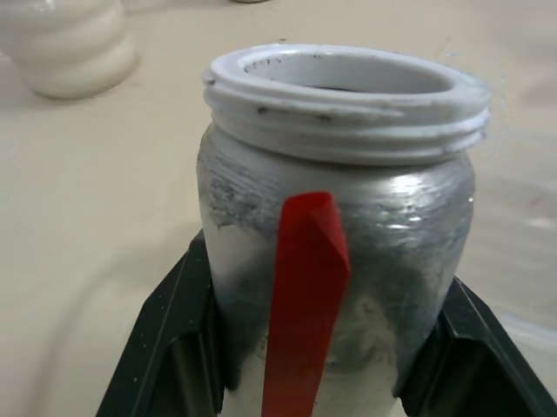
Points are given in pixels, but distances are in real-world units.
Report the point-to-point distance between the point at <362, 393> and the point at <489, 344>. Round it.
approximately 1in

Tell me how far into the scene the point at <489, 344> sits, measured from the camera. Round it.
approximately 2in

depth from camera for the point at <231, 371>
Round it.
approximately 3in

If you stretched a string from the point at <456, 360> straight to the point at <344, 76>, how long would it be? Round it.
approximately 2in

